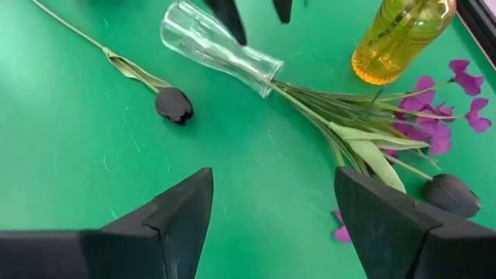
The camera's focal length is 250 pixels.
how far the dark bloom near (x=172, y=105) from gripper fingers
191 millimetres
